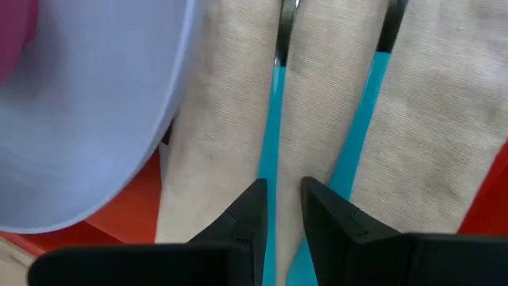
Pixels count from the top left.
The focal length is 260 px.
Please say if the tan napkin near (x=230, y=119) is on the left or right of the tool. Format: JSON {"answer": "left"}
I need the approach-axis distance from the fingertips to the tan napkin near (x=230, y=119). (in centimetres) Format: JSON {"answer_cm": 1.3}
